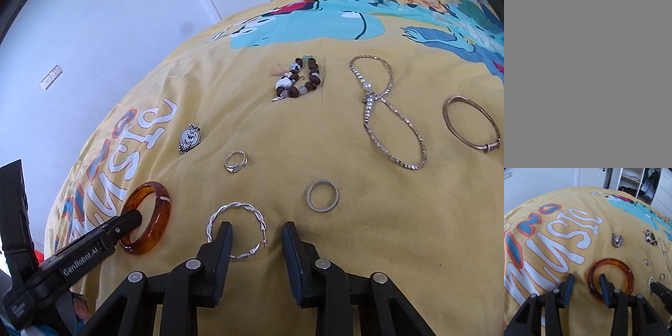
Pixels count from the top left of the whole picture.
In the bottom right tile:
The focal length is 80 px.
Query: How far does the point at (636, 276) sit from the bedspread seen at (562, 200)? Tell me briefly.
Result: Straight line: 36.7 centimetres.
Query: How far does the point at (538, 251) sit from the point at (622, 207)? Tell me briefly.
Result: Straight line: 39.1 centimetres.
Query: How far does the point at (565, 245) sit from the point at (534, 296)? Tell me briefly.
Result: Straight line: 9.3 centimetres.
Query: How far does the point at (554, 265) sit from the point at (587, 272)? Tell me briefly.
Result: Straight line: 4.7 centimetres.
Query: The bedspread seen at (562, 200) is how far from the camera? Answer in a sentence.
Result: The depth is 27.8 centimetres.
